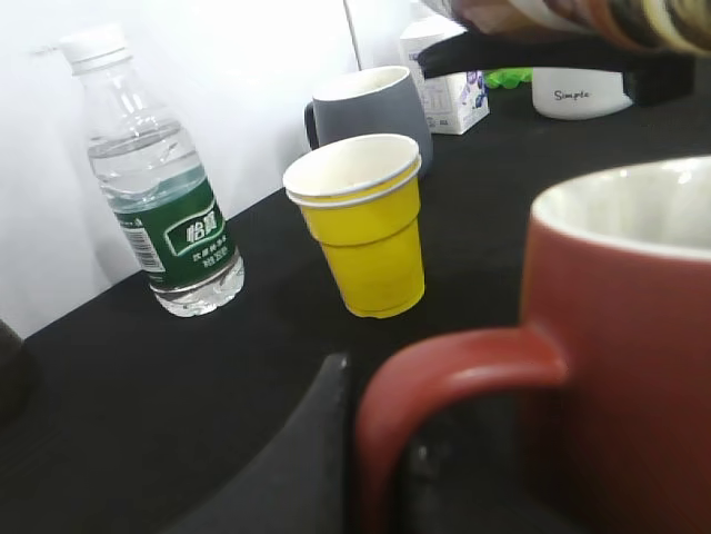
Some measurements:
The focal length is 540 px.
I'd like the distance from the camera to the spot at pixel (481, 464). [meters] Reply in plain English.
In this image, the depth of the spot at pixel (481, 464) is roughly 0.072 m.
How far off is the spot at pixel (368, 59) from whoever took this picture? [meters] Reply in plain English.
The depth at the spot at pixel (368, 59) is 0.564 m.
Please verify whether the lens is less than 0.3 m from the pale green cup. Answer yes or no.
I don't see a pale green cup.
